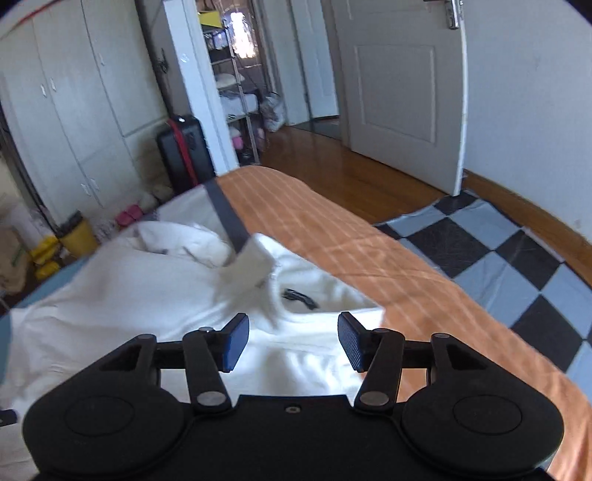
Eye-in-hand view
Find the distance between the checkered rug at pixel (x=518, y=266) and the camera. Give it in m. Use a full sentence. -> In this image, the depth of the checkered rug at pixel (x=518, y=266) is roughly 0.770m.
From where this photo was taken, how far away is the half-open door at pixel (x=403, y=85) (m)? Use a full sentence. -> From the lens, the half-open door at pixel (x=403, y=85) is about 1.055m away.
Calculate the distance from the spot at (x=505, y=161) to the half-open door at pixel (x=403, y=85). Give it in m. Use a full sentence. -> The Euclidean distance from the spot at (x=505, y=161) to the half-open door at pixel (x=403, y=85) measures 0.593m.
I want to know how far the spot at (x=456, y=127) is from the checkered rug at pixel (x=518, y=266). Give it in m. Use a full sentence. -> The 3D distance between the spot at (x=456, y=127) and the checkered rug at pixel (x=518, y=266) comes to 0.635m.
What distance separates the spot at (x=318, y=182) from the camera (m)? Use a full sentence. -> The camera's distance to the spot at (x=318, y=182) comes out to 1.418m.
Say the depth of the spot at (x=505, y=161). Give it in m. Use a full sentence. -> From where the picture was taken, the spot at (x=505, y=161) is about 0.882m away.
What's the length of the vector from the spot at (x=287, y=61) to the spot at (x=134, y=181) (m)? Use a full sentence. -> As the crow flies, the spot at (x=287, y=61) to the spot at (x=134, y=181) is 1.646m.
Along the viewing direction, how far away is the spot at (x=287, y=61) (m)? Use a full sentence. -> The camera's distance to the spot at (x=287, y=61) comes out to 2.005m.
